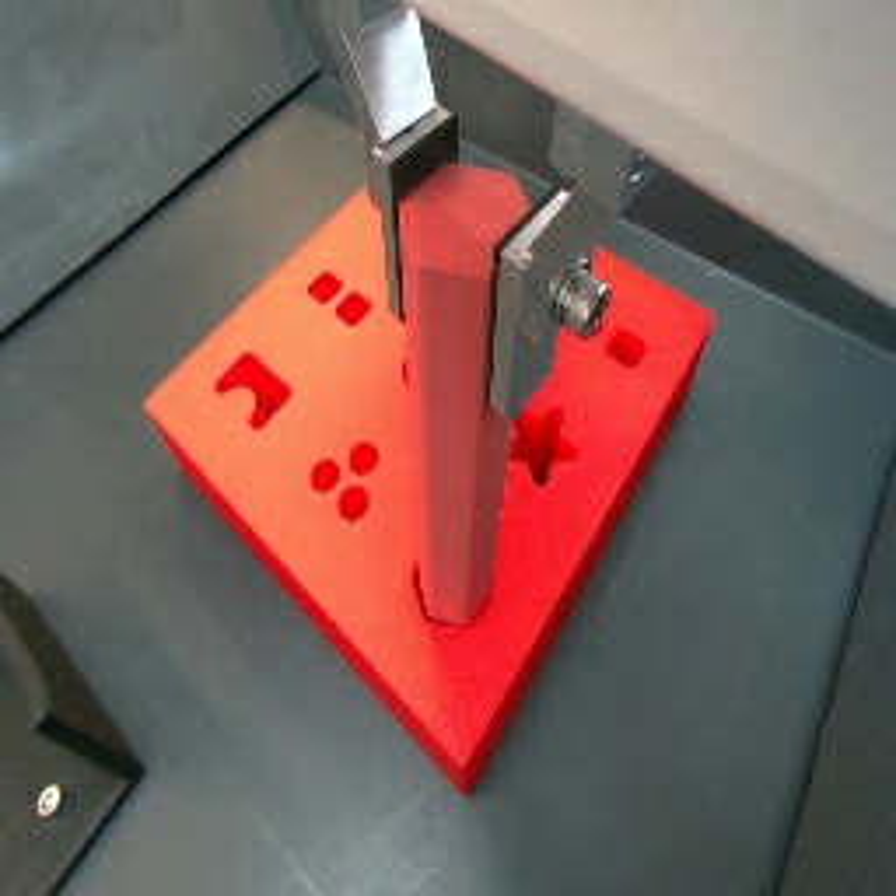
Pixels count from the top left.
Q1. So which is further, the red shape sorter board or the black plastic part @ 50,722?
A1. The red shape sorter board.

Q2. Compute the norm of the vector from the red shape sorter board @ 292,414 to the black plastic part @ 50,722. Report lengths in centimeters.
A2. 14.4 centimetres.

